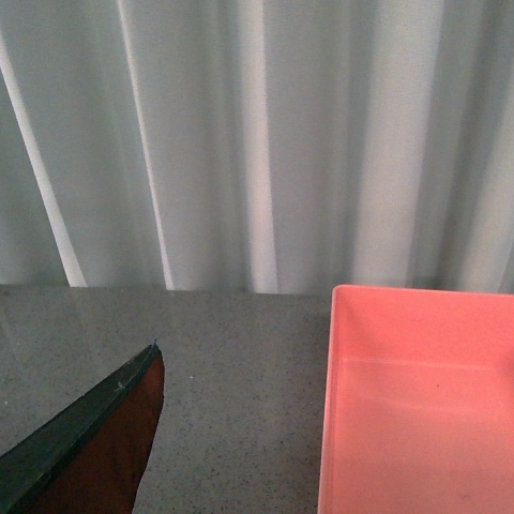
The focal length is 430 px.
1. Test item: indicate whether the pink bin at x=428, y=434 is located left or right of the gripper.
Right
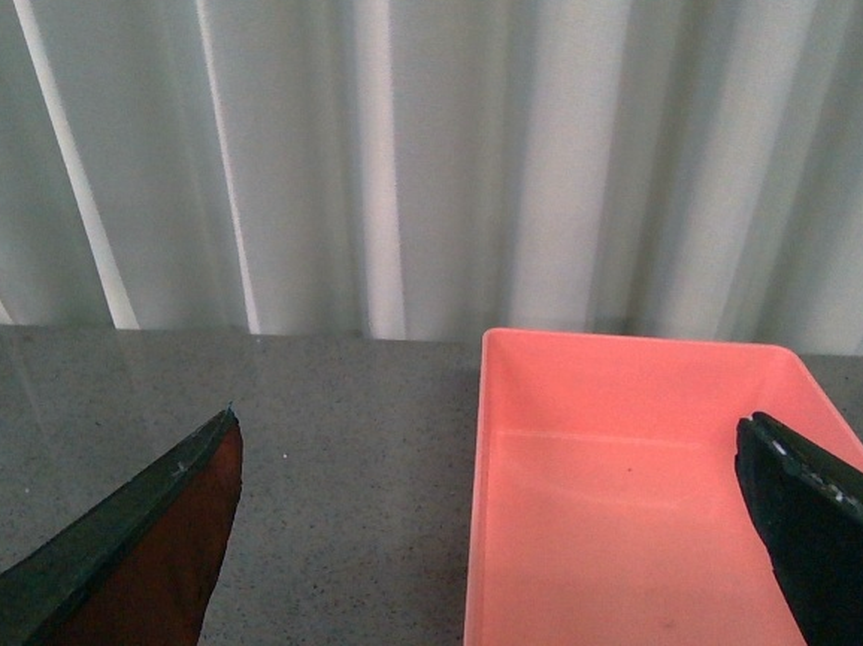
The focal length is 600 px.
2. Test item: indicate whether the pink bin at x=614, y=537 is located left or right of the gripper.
Right
